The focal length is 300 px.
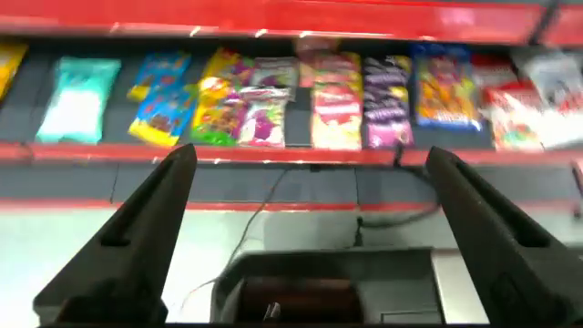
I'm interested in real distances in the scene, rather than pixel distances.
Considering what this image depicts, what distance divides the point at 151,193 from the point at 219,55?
710 mm

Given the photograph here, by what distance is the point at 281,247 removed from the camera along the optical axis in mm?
1110

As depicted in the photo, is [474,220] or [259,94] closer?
[474,220]

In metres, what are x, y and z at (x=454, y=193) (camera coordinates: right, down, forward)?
(0.058, 0.008, 0.106)

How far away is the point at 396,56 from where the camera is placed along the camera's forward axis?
758mm

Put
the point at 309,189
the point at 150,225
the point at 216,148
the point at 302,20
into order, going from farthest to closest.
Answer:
the point at 309,189 → the point at 216,148 → the point at 302,20 → the point at 150,225

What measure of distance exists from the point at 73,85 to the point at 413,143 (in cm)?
78.2

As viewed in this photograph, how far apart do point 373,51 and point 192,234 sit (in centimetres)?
85.4

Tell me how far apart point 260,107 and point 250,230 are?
57.3 centimetres

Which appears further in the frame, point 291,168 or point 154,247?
point 291,168

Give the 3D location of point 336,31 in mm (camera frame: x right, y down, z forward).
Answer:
(50, -154, 328)

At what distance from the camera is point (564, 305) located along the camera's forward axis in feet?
0.213

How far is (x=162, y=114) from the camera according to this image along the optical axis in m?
0.663

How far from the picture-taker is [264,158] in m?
0.701

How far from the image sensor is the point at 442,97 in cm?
71.3

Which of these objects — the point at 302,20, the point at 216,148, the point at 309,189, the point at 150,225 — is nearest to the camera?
the point at 150,225

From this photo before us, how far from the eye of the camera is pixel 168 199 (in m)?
0.094

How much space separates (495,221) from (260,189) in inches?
38.05

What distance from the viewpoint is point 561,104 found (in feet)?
2.384

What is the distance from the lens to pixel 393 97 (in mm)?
725

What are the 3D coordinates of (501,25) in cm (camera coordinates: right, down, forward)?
(23.4, -16.3, 33.0)

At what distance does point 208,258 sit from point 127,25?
91.1 centimetres

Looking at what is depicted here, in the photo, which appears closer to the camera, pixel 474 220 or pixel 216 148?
pixel 474 220
